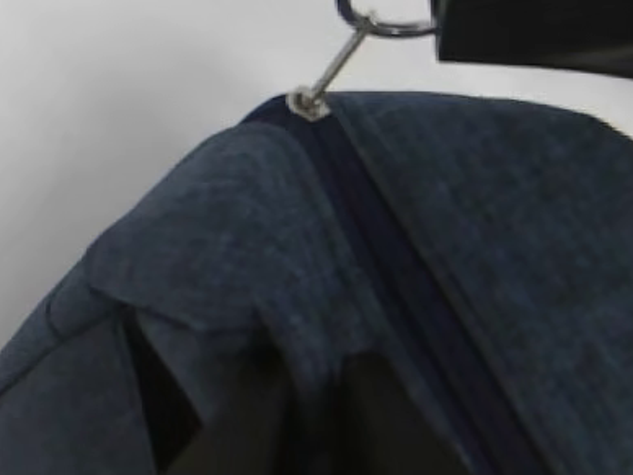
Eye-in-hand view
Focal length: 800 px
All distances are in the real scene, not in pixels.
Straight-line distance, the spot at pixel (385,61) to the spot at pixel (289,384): 25.8 centimeters.
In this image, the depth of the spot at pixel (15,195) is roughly 28.5 centimeters.
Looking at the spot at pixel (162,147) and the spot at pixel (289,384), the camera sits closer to the spot at pixel (289,384).
